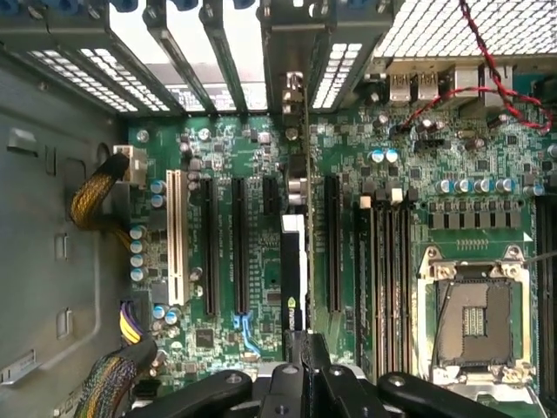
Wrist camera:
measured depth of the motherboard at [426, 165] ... 23.1 centimeters
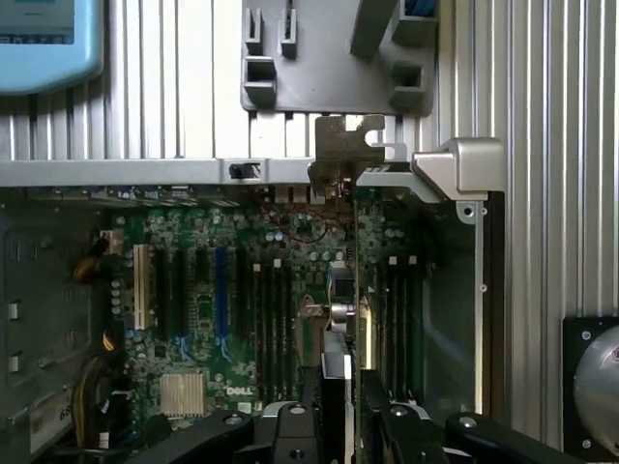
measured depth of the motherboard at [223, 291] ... 39.3 centimeters
